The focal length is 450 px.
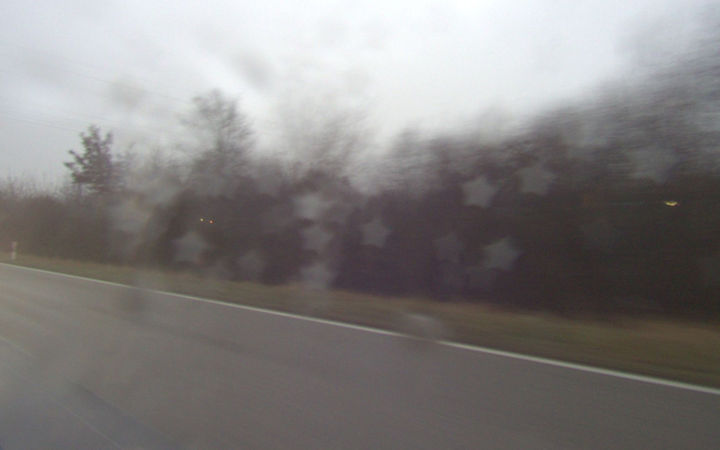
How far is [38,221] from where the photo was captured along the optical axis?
3337cm

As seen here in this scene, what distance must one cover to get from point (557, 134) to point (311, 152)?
7.91 metres

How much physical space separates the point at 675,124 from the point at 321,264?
338 inches

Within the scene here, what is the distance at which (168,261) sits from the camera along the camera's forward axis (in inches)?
754

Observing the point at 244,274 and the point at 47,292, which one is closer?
the point at 47,292

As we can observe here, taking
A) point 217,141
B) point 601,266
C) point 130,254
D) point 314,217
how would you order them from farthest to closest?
point 130,254 → point 217,141 → point 314,217 → point 601,266

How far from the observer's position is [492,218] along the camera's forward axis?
10.5 m

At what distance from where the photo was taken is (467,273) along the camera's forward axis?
10.6m

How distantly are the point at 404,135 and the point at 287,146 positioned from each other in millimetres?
4353

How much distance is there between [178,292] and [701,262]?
10.9m

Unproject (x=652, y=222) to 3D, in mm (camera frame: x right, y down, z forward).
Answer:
(5429, -44, 8607)

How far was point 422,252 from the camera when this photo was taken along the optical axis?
1125 cm

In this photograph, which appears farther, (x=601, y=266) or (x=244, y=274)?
(x=244, y=274)

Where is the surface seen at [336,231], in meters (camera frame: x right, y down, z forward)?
(-0.70, 0.17, 13.27)

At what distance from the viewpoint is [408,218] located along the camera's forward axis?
1185cm

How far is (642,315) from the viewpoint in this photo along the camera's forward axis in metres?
8.52

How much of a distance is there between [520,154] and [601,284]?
317 cm

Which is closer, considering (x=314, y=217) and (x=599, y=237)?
(x=599, y=237)

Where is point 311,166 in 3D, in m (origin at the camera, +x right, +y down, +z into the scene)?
(-1.91, -2.24, 17.61)

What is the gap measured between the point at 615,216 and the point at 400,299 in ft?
21.7

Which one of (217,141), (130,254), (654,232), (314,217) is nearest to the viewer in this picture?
(654,232)

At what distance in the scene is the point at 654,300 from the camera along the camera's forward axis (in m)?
9.01

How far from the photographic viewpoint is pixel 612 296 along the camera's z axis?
866cm
